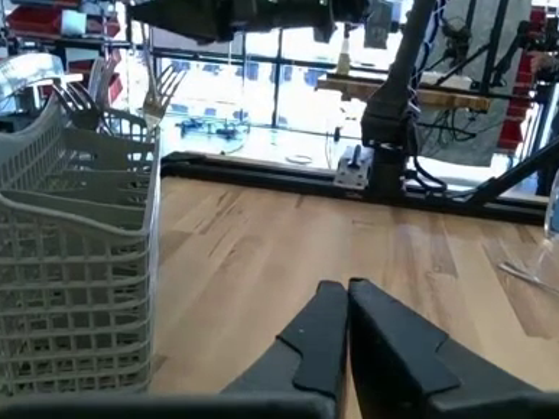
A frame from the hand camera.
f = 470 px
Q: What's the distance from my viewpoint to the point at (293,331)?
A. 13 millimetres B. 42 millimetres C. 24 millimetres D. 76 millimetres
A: D.
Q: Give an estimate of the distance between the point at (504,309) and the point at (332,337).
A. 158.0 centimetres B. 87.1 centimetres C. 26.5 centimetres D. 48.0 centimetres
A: D.
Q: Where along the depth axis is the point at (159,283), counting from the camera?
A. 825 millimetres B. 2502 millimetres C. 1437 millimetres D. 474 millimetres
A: D.
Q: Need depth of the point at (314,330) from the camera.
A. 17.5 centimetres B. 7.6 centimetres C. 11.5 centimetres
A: B.
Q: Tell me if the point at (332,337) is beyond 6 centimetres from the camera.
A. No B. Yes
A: B.
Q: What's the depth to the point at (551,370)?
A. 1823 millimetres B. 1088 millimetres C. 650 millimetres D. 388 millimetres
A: D.
